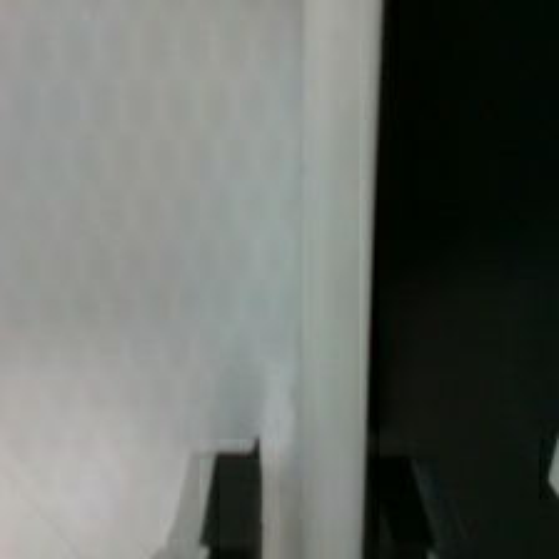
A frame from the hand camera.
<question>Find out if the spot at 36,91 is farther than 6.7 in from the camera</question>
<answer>No</answer>
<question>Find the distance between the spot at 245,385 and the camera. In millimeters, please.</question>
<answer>Approximately 84 mm</answer>
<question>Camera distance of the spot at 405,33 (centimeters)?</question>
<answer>Approximately 7.2 cm</answer>
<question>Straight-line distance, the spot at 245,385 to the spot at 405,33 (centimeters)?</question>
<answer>Approximately 5.0 cm</answer>
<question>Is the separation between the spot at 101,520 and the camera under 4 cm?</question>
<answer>No</answer>
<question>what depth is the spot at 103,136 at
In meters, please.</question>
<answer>Approximately 0.076 m</answer>
